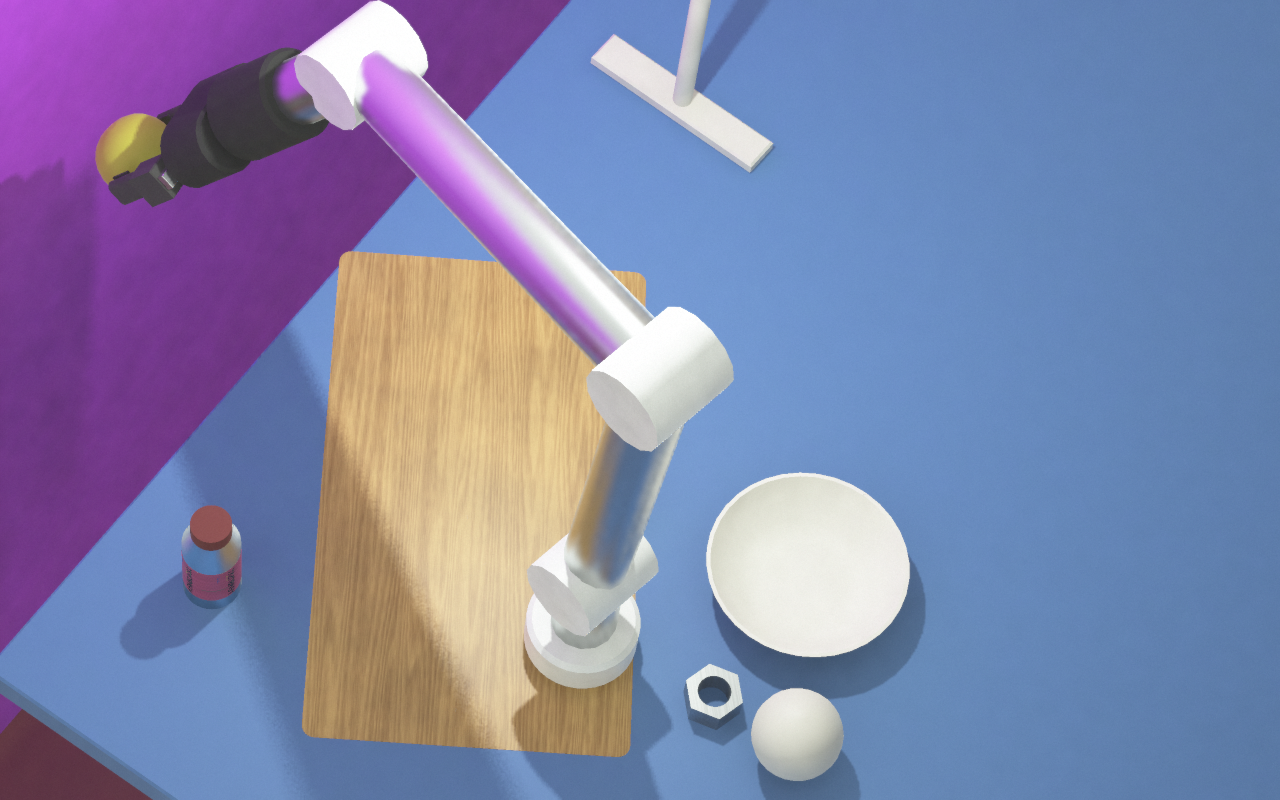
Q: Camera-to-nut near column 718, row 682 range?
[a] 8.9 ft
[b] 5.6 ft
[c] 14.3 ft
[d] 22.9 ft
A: a
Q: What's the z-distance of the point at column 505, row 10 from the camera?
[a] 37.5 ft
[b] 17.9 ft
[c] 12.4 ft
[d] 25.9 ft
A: c
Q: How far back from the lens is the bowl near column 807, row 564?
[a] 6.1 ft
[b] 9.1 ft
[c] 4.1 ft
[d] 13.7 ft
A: b
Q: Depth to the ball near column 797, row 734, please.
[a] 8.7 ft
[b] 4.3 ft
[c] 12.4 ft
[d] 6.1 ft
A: a
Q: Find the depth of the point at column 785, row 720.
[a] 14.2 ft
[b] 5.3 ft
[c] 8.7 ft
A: c
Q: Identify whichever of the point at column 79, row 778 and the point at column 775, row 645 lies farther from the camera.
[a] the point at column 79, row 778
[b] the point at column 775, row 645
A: a
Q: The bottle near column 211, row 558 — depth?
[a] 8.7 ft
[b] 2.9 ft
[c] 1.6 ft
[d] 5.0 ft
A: a
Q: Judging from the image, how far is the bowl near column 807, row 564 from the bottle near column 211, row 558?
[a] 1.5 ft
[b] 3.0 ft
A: a
